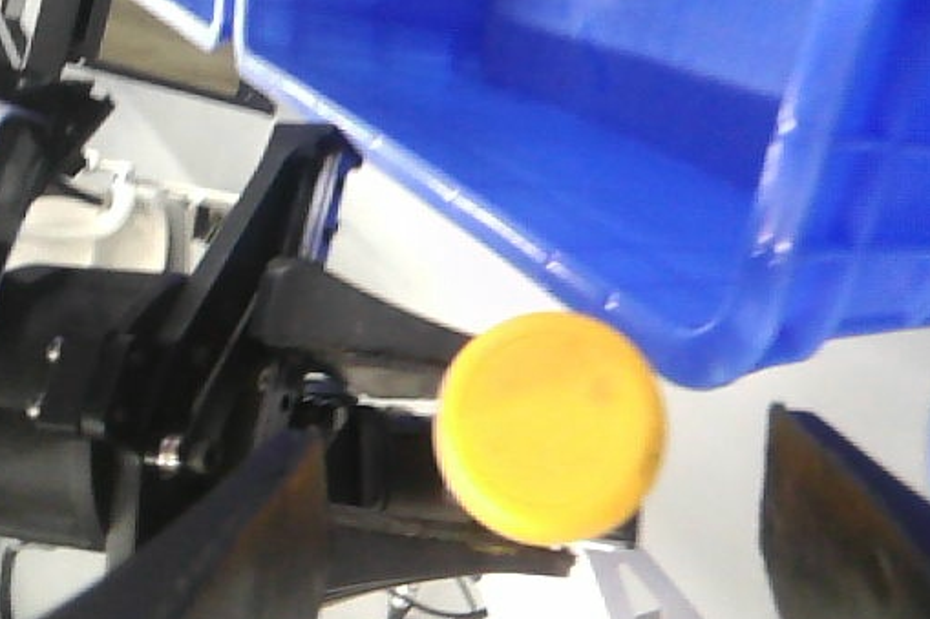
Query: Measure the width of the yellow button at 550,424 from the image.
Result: 1.5in
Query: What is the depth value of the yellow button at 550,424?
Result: 6.1in
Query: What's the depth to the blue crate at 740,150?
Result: 16.4in
